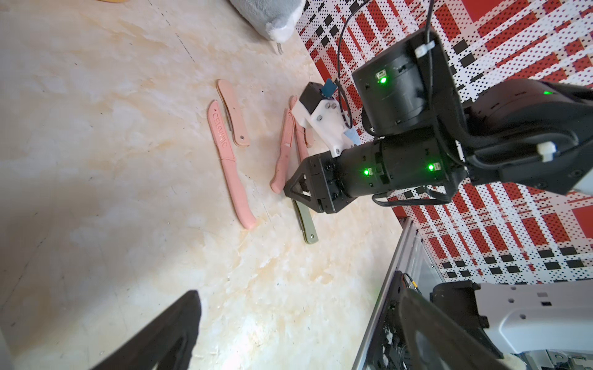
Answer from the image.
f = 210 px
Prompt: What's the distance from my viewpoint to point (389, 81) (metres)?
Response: Roughly 0.163 metres.

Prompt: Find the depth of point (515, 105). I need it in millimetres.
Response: Maybe 156 millimetres.

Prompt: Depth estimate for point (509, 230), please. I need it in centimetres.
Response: About 48.9 centimetres from the camera.

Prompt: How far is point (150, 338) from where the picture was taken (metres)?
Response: Estimated at 0.066 metres.

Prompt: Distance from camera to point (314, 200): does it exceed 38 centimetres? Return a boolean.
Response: false

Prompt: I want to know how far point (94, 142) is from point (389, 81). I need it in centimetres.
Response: It's about 25.8 centimetres.

